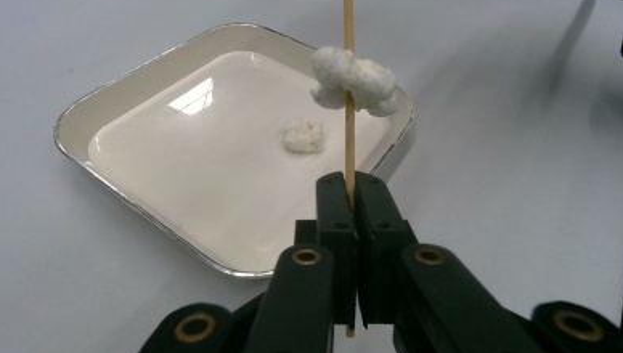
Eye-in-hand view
Tell me the distance from the viewpoint to pixel (583,18). Give it in meters.
=> ~0.332 meters
Depth comparison between pixel (400,166) and pixel (69,247): which is farther?
=> pixel (400,166)
Pixel (225,95) closer than pixel (146,236)? (yes/no)
=> no
how far between pixel (583,18) and pixel (146,236)
Give it in meters.
=> ~0.417 meters
In this picture, how far from the camera is pixel (373,143), in meters?
=> ~0.204 meters
Work out how far pixel (76,66) is from the camera's viewpoint. Give it in meters.
=> ~0.232 meters
Estimate, in the real 3D scene, the distance from pixel (400,166) to pixel (69,247). Give it in meters.
=> ~0.167 meters
